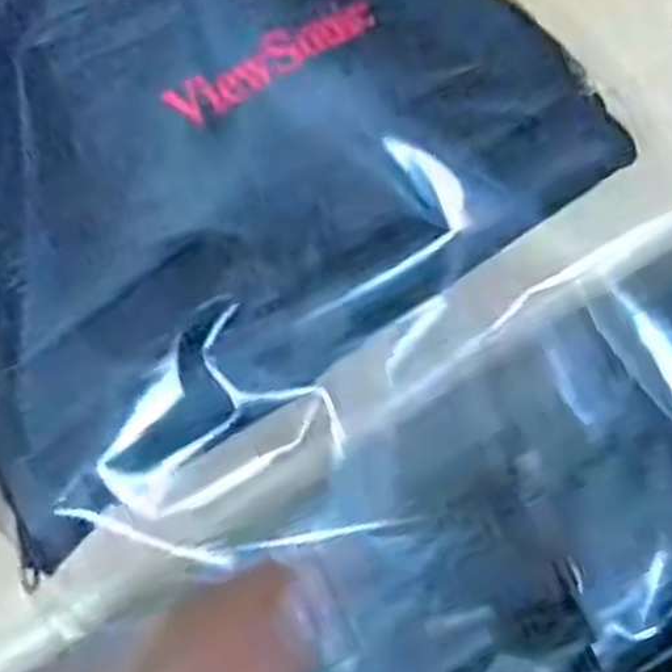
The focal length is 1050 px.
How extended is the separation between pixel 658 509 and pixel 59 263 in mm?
224

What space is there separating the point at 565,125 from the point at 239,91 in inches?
4.61

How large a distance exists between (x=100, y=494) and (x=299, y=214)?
115 mm

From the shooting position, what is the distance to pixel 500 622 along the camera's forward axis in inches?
14.69

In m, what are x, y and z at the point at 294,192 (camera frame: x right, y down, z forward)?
(-0.014, -0.049, 0.363)

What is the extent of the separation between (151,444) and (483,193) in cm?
14.3

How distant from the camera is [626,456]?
14.74 inches

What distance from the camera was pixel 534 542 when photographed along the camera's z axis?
379 millimetres

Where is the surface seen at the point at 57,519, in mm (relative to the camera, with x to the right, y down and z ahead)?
(-85, 56, 320)

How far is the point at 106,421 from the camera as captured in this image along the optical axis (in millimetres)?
332

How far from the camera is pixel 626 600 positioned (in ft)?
1.221

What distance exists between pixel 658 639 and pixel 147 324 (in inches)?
8.19

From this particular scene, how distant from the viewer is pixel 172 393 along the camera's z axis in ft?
1.114

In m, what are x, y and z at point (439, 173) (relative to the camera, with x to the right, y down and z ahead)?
(0.036, -0.056, 0.367)

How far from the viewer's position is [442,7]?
0.390m

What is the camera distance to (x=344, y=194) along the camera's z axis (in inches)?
14.33

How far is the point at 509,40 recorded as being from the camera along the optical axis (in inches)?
15.26

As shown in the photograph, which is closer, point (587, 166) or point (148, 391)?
point (148, 391)

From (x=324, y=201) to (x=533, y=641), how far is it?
17.2cm

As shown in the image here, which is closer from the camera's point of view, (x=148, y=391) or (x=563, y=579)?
(x=148, y=391)
